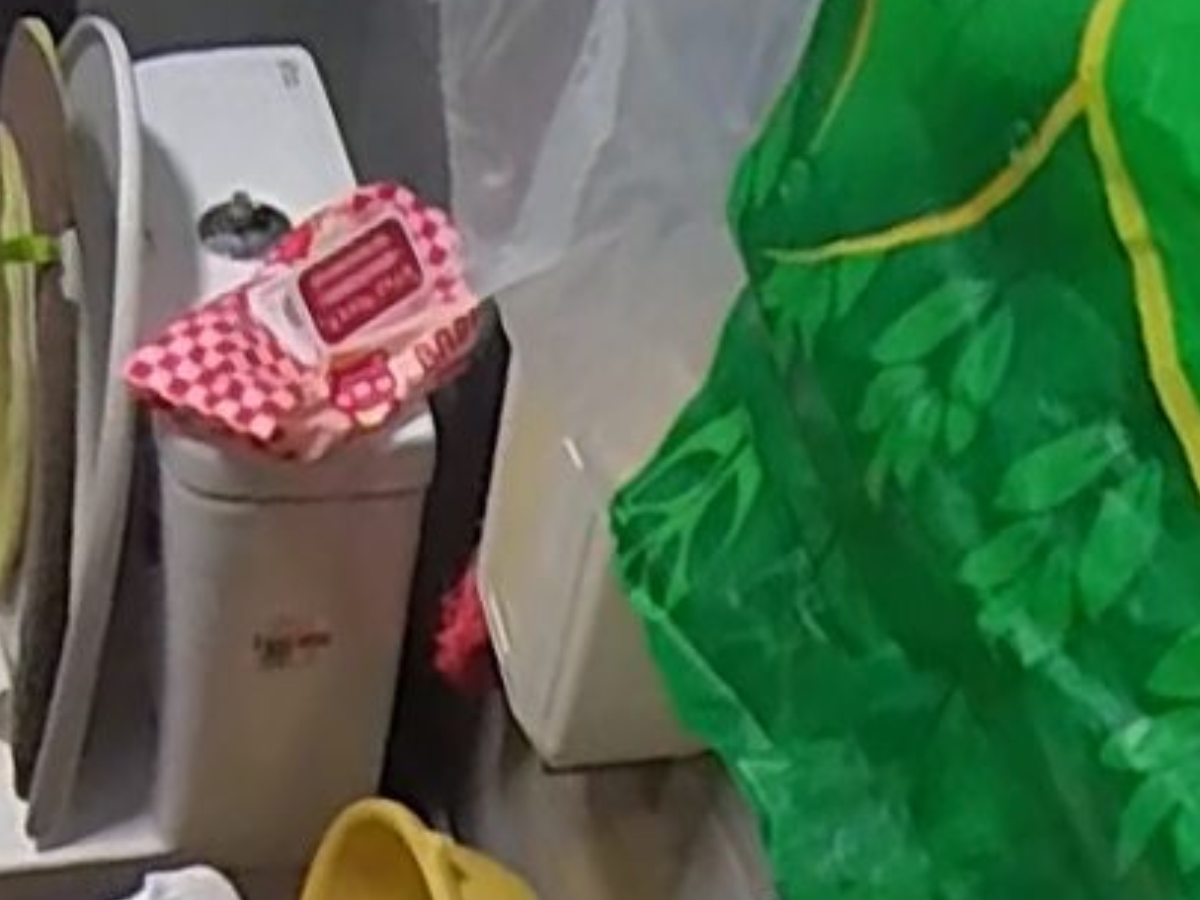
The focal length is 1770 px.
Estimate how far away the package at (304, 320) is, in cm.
94.1
